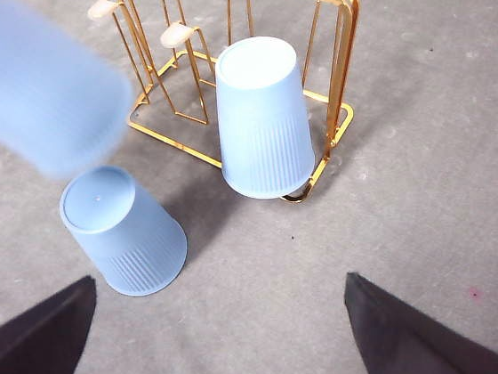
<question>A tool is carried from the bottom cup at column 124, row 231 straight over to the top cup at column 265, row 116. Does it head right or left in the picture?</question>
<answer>right</answer>
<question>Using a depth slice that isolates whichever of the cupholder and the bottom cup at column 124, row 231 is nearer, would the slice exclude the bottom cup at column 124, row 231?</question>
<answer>no</answer>
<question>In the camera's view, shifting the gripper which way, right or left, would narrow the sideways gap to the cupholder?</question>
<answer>left</answer>
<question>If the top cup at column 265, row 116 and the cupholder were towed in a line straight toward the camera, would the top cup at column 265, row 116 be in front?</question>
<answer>yes</answer>
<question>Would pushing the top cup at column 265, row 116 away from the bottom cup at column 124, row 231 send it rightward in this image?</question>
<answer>yes</answer>
